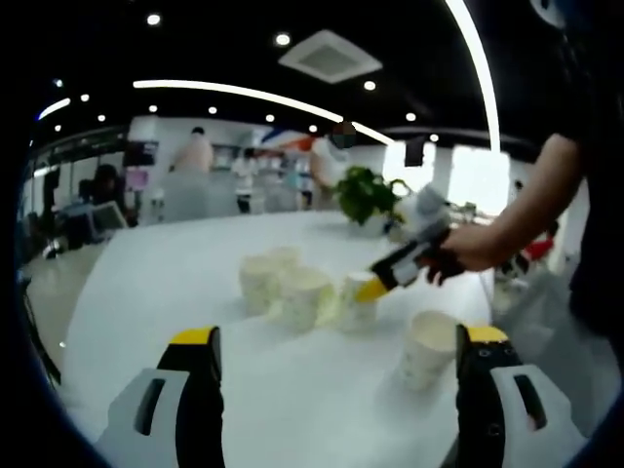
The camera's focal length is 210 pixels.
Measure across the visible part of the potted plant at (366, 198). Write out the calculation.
True size ≈ 24.5 cm
Edge pixels: (355, 224), (378, 174)
Size in pixels = √((378 − 355)² + (224 − 174)²) = 55 px
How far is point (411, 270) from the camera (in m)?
0.267
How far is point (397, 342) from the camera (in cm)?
28.6
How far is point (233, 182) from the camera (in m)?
1.089
